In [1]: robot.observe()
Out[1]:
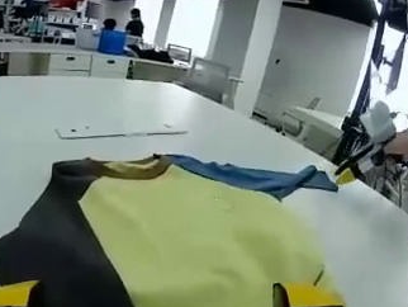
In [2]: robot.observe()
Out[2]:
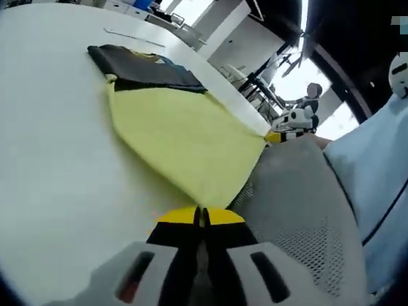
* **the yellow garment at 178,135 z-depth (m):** 0.2
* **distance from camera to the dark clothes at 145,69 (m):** 0.3
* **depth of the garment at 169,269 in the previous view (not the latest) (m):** 0.2
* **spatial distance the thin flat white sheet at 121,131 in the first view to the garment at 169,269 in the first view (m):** 0.4
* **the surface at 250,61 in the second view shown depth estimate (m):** 4.2
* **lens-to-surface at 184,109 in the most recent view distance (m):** 0.3
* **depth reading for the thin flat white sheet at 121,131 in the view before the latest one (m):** 0.5
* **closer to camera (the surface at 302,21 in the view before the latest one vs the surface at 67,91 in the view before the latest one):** surface at 67,91 in the view before the latest one
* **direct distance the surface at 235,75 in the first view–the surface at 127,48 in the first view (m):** 2.1
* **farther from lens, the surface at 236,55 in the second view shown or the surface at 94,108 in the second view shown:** surface at 236,55 in the second view shown
